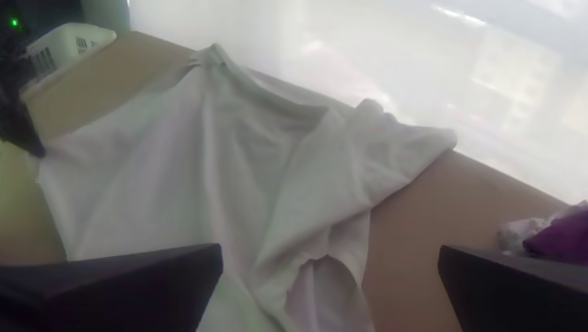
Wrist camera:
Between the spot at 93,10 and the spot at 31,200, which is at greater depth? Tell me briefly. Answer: I'd go with the spot at 93,10.
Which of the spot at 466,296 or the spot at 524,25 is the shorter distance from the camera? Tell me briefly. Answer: It's the spot at 466,296.
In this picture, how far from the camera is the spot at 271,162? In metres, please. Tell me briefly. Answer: 0.492m.
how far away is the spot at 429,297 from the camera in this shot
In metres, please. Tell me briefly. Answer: Roughly 0.348m.
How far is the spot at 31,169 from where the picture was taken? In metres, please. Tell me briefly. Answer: The camera is 0.490m from the spot at 31,169.
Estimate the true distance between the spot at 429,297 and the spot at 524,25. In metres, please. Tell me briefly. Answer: Roughly 0.491m.
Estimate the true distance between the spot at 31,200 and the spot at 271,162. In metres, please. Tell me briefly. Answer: Best guess: 0.395m.
